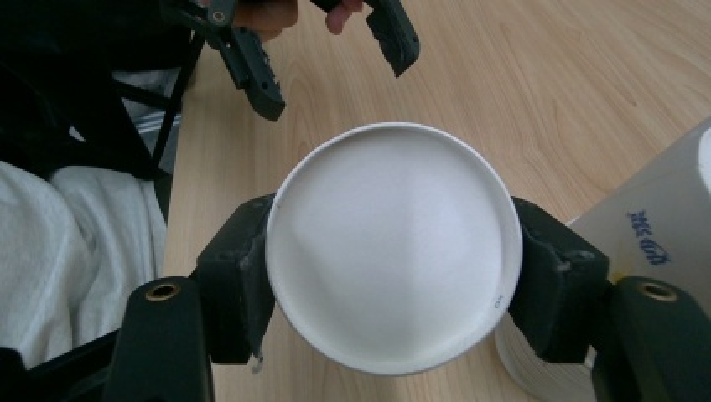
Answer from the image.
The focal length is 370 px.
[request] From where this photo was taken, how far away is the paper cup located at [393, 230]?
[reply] 84 mm
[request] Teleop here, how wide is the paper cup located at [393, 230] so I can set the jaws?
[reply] 56 mm
